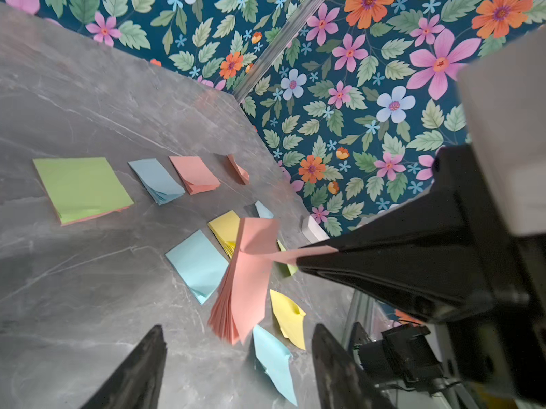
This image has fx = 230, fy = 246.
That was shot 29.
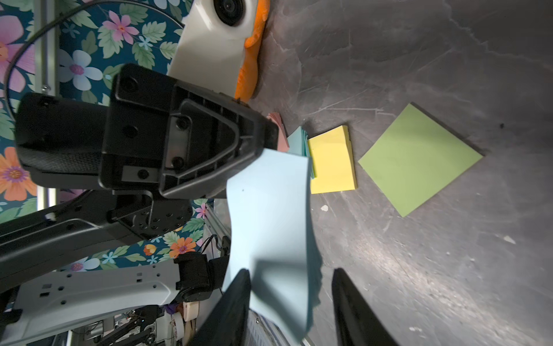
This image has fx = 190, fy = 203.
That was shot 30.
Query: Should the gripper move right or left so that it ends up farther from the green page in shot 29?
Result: right
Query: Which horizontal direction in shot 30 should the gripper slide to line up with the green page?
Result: right
